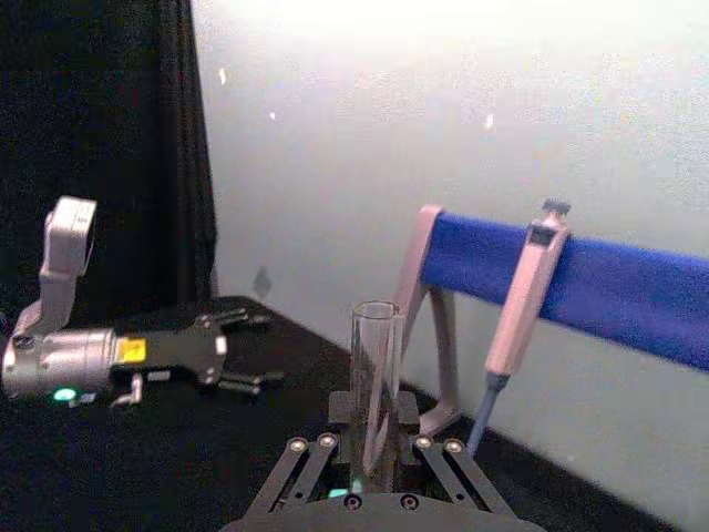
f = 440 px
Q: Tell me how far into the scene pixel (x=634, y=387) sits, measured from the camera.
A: 41.3 cm
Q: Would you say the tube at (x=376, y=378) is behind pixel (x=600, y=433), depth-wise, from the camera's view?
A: nope
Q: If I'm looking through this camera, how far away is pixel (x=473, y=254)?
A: 39.1 cm
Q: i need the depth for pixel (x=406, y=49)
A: 54.9 cm
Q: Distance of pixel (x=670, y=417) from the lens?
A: 39.5 cm
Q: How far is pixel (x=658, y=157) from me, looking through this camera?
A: 37.3 cm
